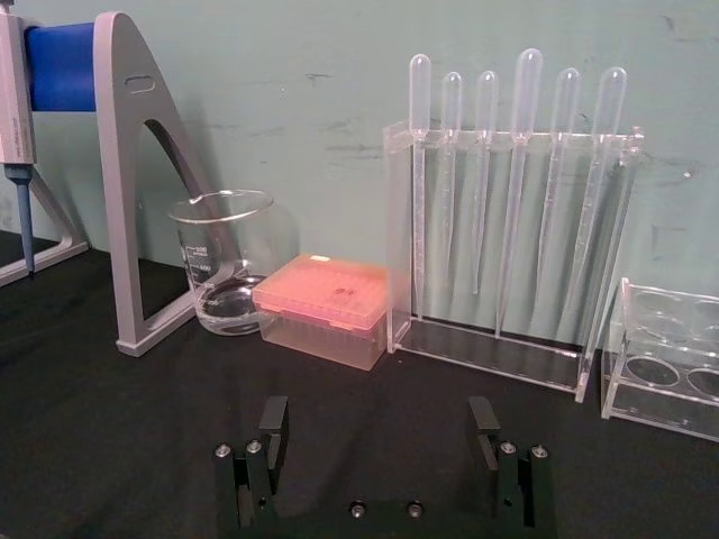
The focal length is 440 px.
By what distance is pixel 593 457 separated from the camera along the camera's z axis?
0.278 meters

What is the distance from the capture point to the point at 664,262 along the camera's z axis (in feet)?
1.055

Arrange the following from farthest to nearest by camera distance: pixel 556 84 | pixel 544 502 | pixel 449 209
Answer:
pixel 449 209 → pixel 556 84 → pixel 544 502

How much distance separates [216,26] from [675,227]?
1.346 ft

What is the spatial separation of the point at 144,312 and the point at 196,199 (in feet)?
0.437

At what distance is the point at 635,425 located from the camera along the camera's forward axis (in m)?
0.298

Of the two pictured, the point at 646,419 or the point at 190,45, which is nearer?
the point at 646,419

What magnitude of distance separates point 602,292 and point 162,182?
46.0 centimetres

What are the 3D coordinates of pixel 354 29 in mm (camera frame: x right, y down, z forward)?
(-2, -189, 345)

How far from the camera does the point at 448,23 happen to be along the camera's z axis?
1.031 ft

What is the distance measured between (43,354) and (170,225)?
197 millimetres

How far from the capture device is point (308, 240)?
18.05 inches

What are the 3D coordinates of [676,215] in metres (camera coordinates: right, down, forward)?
(0.223, -0.038, 0.305)

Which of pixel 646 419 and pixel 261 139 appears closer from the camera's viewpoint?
pixel 646 419

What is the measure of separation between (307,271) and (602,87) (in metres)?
0.270

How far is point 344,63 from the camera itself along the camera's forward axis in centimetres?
36.1

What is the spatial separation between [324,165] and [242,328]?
170 millimetres

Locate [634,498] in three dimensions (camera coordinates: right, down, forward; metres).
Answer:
(0.159, 0.131, 0.252)

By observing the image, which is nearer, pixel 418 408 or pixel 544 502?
pixel 544 502

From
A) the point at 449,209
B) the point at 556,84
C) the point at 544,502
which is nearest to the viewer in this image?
the point at 544,502

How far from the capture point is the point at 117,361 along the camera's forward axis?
0.390 metres

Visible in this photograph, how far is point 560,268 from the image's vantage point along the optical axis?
13.78 inches

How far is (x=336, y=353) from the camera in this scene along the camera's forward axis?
37.0cm
